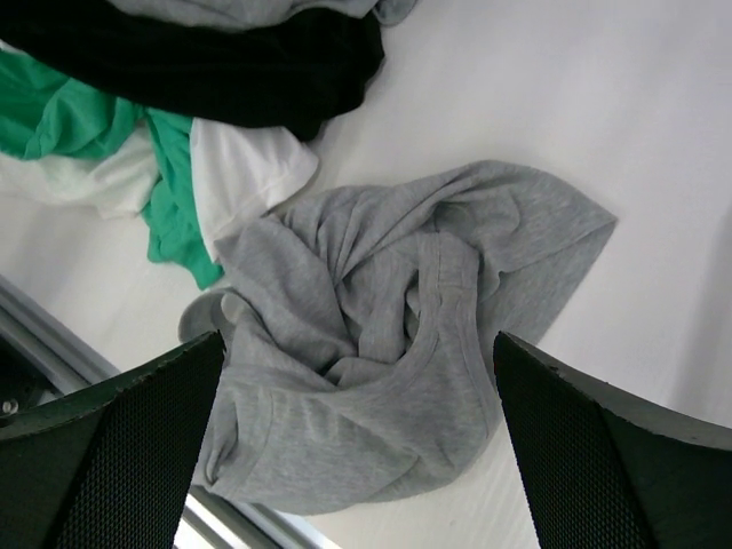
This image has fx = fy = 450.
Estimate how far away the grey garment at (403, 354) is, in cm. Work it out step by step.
Actual span ~ 21.6 cm
Opposite edges: (373, 187), (429, 489)
Span in pixels = sqrt((429 - 373)**2 + (489 - 187)**2) = 307 px
Depth = focal length * actual span / span in pixels = 450 * 21.6 / 307 = 31.7 cm
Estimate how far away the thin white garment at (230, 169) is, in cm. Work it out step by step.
Actual span ~ 8.2 cm
Opposite edges: (192, 126), (267, 211)
Span in pixels = sqrt((267 - 192)**2 + (211 - 126)**2) = 113 px
Depth = focal length * actual span / span in pixels = 450 * 8.2 / 113 = 32.7 cm
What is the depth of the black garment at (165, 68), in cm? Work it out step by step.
Actual span ~ 22.5 cm
Opposite edges: (46, 63), (370, 77)
Span in pixels = sqrt((370 - 46)**2 + (77 - 63)**2) = 324 px
Depth = focal length * actual span / span in pixels = 450 * 22.5 / 324 = 31.2 cm
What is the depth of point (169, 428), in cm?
10.8
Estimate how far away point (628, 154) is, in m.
0.303
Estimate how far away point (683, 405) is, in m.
0.265
